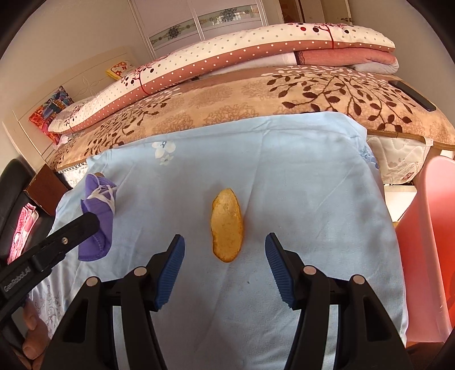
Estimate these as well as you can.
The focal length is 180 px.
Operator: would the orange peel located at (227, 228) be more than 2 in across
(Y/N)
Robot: N
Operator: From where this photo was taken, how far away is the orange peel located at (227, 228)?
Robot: 13.5 cm, roughly.
